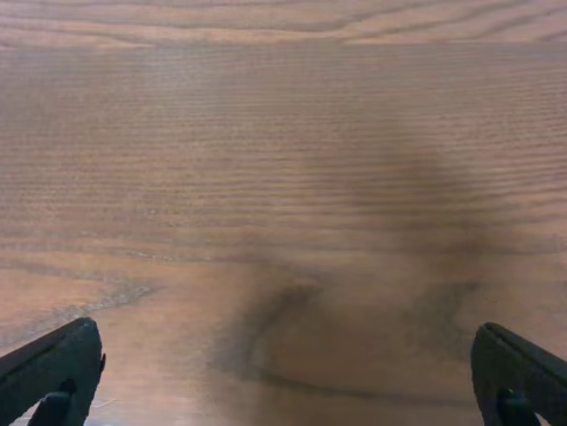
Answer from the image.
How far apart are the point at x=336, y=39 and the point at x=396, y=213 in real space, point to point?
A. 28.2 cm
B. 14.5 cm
B
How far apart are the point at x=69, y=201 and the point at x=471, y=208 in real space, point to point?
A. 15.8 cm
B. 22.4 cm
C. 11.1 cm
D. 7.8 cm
B
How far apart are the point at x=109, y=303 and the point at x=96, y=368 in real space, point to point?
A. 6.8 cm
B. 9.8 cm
B
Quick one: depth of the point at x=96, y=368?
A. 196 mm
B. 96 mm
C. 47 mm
B
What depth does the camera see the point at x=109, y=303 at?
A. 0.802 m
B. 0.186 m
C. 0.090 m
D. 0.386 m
B
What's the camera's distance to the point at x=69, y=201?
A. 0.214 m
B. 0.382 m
A
